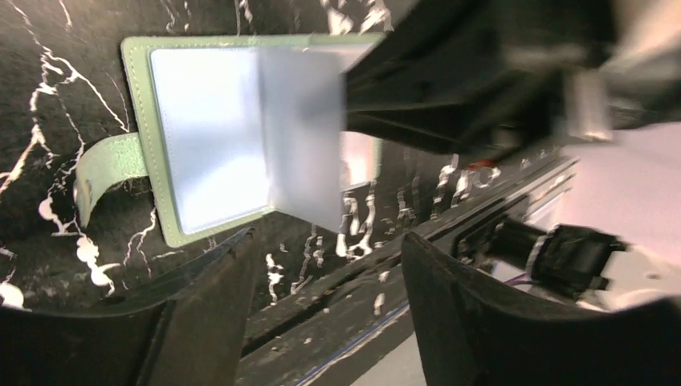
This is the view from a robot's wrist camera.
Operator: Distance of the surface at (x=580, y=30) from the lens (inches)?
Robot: Its depth is about 3.5 in.
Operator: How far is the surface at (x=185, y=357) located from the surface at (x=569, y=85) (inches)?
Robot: Roughly 4.7 in.
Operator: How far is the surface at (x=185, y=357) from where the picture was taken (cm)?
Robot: Approximately 7.6 cm.
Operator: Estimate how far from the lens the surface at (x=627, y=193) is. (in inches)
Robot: Around 23.1 in.
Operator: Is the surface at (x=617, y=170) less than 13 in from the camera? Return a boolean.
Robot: false
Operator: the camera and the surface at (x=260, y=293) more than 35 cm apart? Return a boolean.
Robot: false
